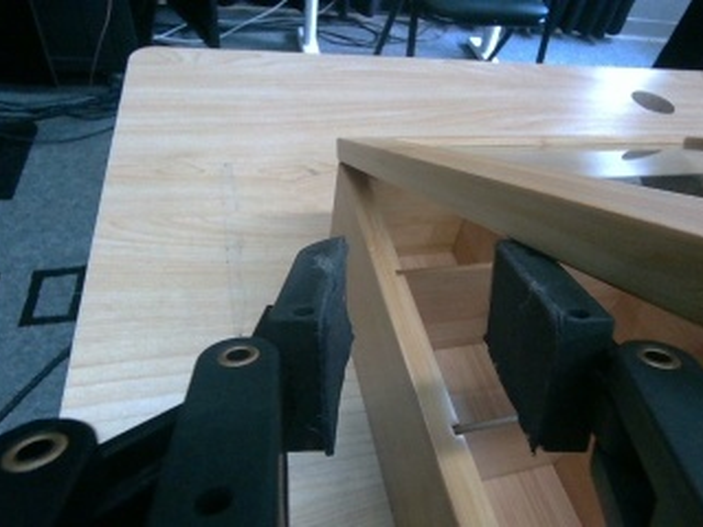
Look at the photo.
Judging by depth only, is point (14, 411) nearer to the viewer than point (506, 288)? No.
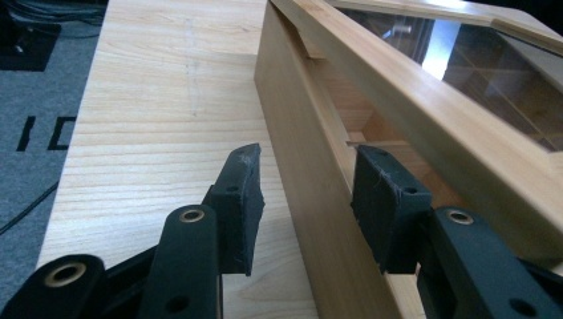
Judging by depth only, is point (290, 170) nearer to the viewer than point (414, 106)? No.
